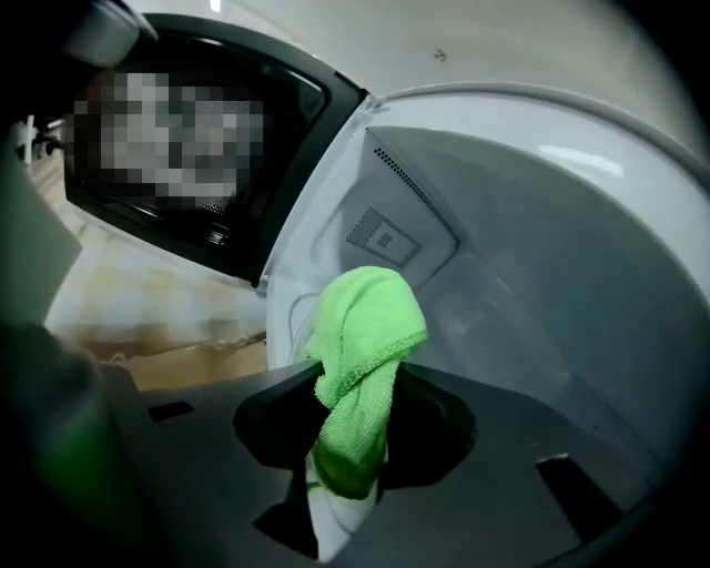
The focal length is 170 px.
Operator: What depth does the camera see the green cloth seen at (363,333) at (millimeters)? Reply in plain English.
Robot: The green cloth seen at (363,333) sits about 86 mm away.
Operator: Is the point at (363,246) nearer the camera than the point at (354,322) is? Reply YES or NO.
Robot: NO.
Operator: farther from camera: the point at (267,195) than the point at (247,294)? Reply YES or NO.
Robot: NO.
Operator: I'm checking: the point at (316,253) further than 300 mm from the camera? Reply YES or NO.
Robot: NO.
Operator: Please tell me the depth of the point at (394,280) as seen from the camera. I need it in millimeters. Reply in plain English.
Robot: Maybe 97 mm.
